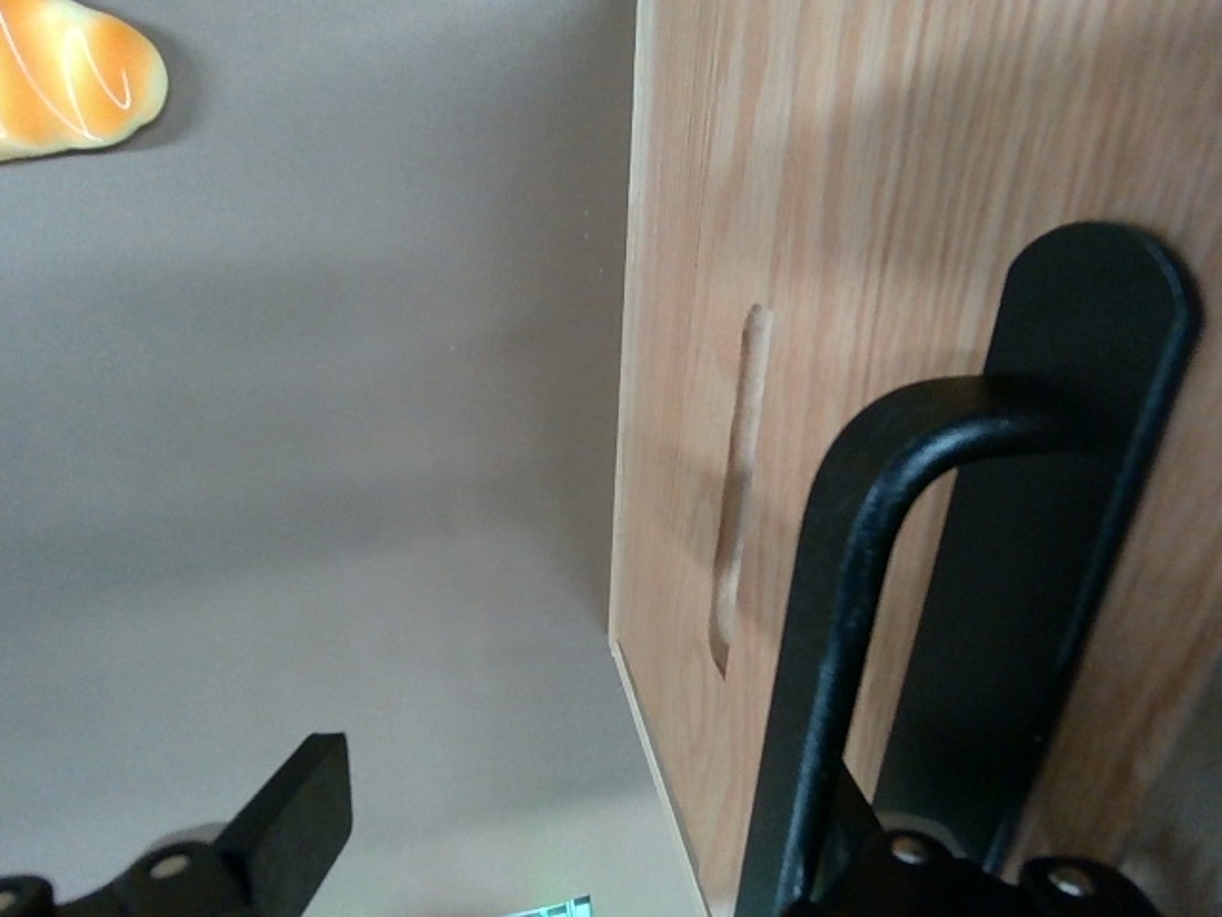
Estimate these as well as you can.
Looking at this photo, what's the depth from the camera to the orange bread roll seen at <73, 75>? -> 24.6cm
